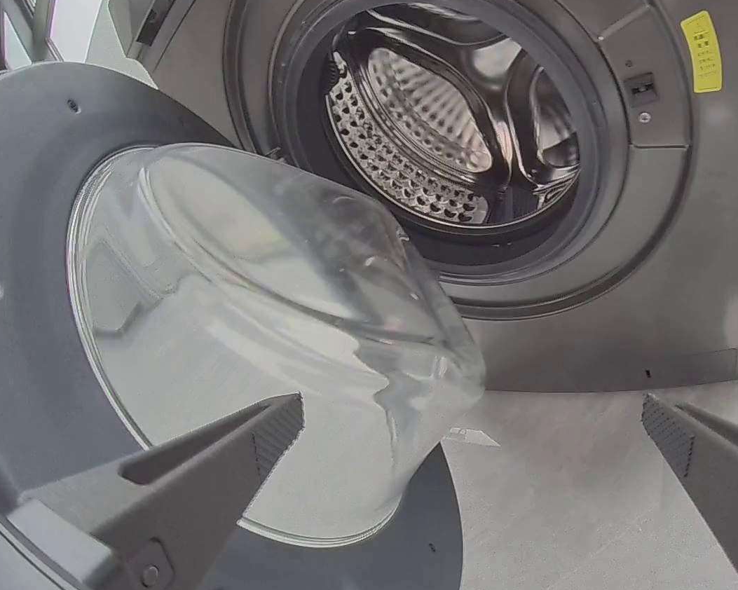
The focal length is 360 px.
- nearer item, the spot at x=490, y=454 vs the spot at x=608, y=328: spot at x=608, y=328
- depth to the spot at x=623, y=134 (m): 0.20
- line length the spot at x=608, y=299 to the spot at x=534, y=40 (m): 0.27
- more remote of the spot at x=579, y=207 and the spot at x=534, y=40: spot at x=579, y=207
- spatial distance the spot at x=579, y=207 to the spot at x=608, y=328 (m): 0.18
